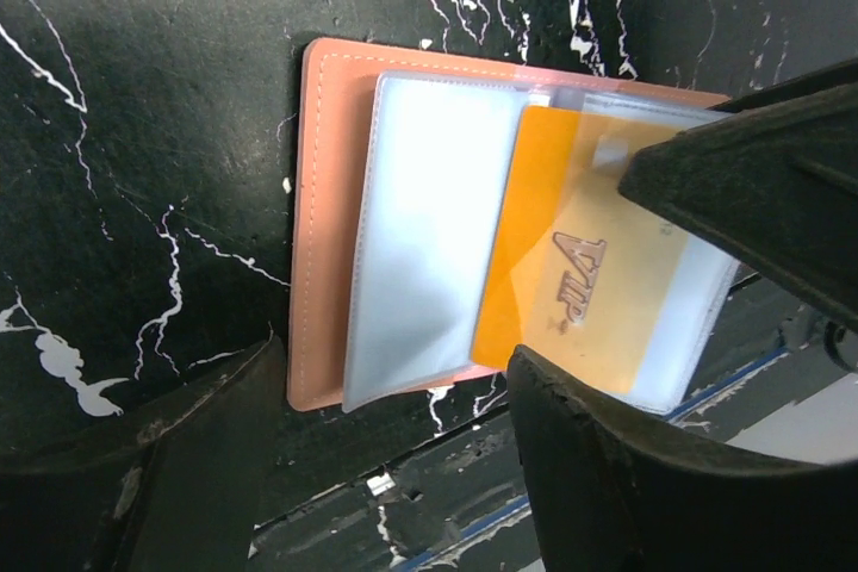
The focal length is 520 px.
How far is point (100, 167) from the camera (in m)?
0.11
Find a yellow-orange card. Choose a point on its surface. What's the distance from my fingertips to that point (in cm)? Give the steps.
Where the fingertips would meet: at (391, 352), depth ≈ 14.9 cm
Yellow-orange card: at (603, 294), depth ≈ 15.8 cm
Ahead = object depth − fingertip depth = 15.8 − 14.9 = 0.9 cm
Right of the fingertips ≈ 6.5 cm
Down from the fingertips ≈ -1.7 cm
Distance = √(ahead² + right² + down²) = √(0.9² + 6.5² + (-1.7)²) = 6.8 cm
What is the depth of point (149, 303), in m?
0.13
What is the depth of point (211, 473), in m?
0.10
